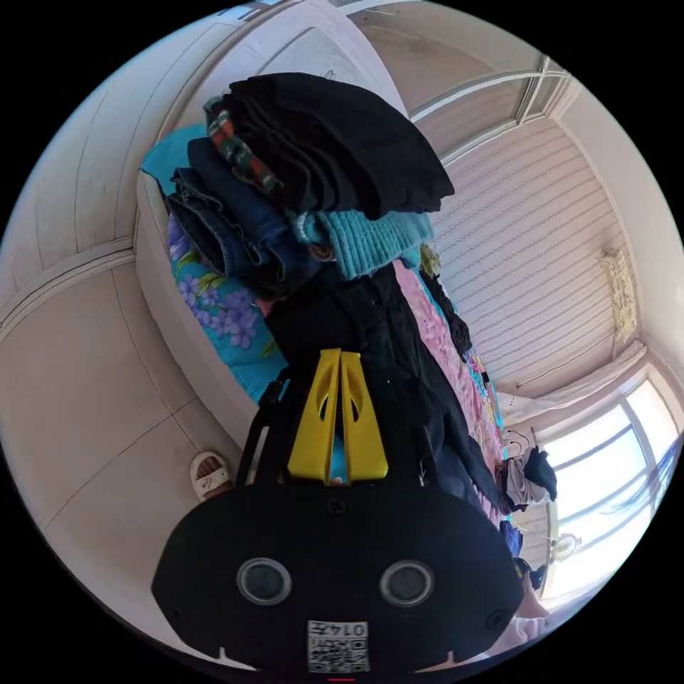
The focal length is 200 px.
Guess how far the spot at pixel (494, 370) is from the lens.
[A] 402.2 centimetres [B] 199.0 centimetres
[B] 199.0 centimetres

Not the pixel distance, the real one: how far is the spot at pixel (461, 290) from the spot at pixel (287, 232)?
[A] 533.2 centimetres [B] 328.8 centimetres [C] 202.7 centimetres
[C] 202.7 centimetres

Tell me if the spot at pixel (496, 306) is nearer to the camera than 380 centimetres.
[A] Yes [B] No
[A] Yes

